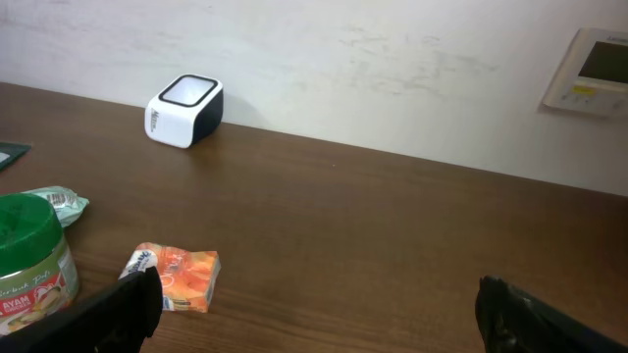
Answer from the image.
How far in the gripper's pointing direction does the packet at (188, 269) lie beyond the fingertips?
144 mm

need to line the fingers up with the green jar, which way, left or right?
left

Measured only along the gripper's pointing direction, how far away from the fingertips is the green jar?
96 mm

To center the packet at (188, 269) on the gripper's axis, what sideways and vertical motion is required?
left: 107 mm and down: 118 mm

